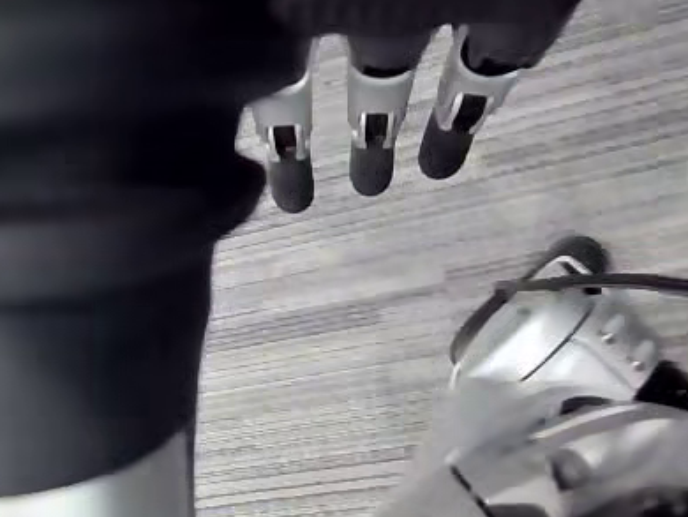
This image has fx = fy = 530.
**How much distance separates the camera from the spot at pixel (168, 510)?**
8.1 cm.

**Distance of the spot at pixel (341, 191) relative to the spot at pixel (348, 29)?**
54.0 cm.

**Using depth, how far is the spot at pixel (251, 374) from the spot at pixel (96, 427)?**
53.8 cm.

